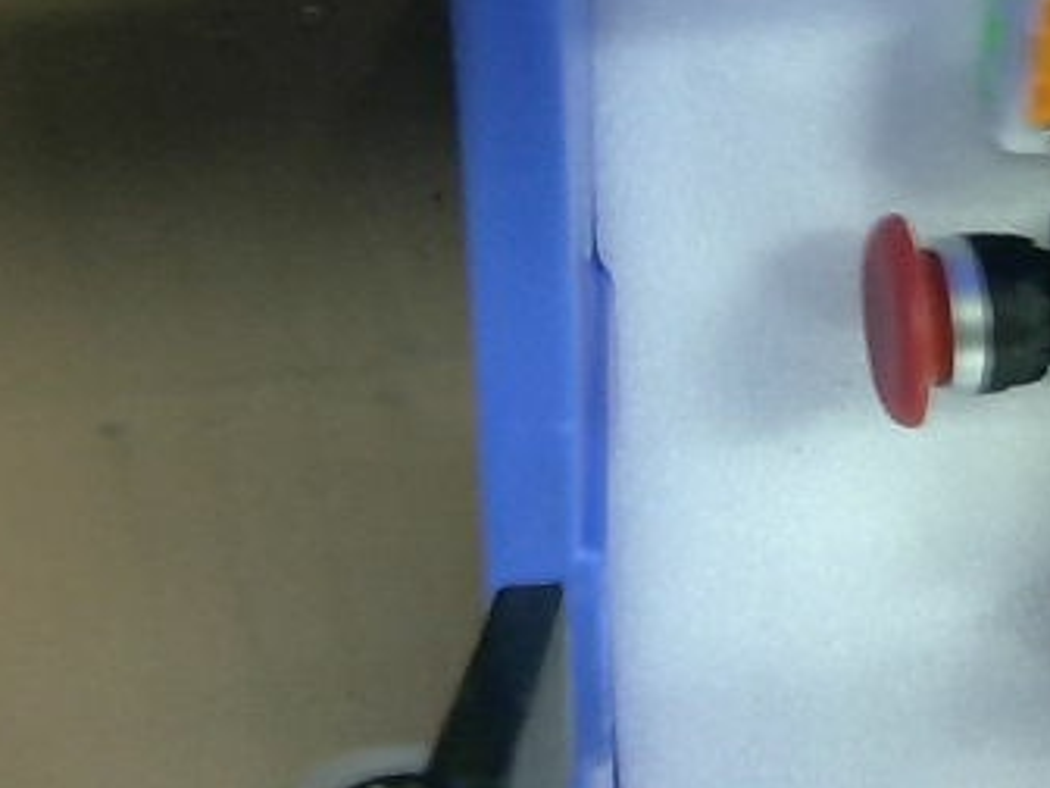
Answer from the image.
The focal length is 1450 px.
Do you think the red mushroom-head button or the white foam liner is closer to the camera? The red mushroom-head button.
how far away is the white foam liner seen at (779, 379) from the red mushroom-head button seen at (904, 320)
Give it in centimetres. Roughly 5.3 cm.
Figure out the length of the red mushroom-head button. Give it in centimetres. Roughly 3.7 cm.
